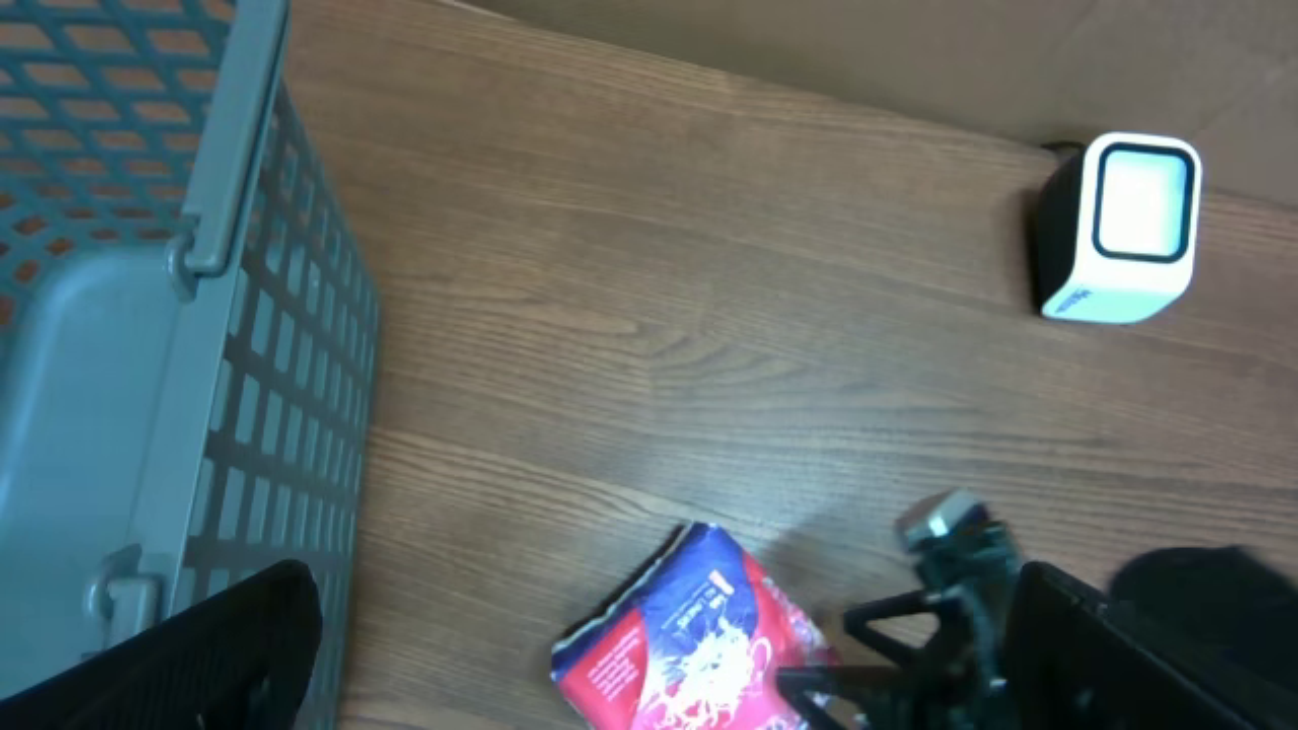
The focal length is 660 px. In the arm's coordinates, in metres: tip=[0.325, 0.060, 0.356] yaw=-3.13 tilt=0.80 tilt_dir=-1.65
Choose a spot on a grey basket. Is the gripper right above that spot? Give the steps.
Grey basket: at (191, 301)
Going straight down, the gripper lands at: (602, 597)
Offset right in the image ≈ -0.139 m
Offset up in the image ≈ 0.089 m
Image right, in the arm's axes = (cos(yaw), sin(yaw)) = (cos(-3.13), sin(-3.13)) = (-1.000, -0.012)
Image up, in the arm's axes = (-sin(yaw), cos(yaw)) = (0.012, -1.000)
Move = offset right * image right + offset up * image up = -0.139 * (-1.000, -0.012) + 0.089 * (0.012, -1.000) = (0.140, -0.087) m
New position = tip + move = (0.325, 0.060) + (0.140, -0.087) = (0.465, -0.027) m
Length of the move = sqrt(0.140^2 + (-0.087)^2) = 0.165 m
Lined up (within 0.02 m)? 0.165 >= 0.02, so no
